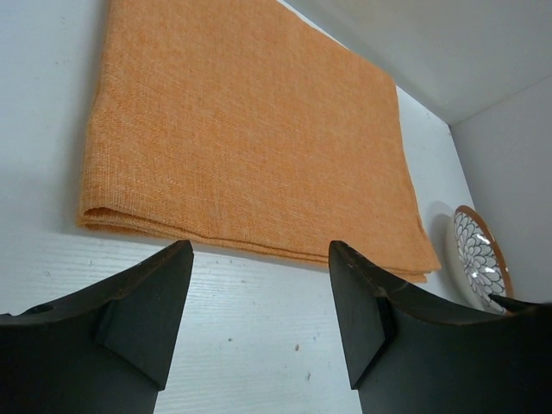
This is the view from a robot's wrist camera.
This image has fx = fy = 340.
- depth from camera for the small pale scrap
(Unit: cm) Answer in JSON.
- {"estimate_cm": null}
- The point at (535, 157) or the point at (128, 92), which one's closer? Answer in JSON.
- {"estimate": "point at (128, 92)"}
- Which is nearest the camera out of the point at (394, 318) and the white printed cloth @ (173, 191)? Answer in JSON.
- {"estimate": null}
- Where in the image do you see a plate, and how far from the camera (in cm)? Answer in JSON.
- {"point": [479, 259], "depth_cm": 62.0}
- Find the cloth. Give the pixel, then the depth in cm. Answer in JSON.
- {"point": [250, 129], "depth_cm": 34.6}
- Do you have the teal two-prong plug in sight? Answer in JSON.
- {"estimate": false}
